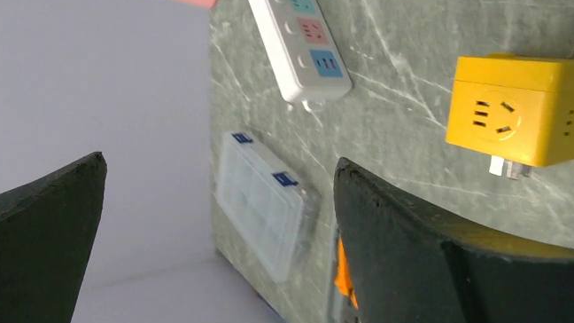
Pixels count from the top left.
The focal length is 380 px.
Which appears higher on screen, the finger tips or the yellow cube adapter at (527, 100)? The yellow cube adapter at (527, 100)
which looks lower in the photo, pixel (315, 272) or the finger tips Pixel (315, 272)
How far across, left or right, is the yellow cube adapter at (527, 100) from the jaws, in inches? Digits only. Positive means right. +6.6
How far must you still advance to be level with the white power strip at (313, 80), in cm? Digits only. 19.1
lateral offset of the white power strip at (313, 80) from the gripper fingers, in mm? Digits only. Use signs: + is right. +82
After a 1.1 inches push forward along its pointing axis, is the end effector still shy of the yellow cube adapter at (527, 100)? Yes
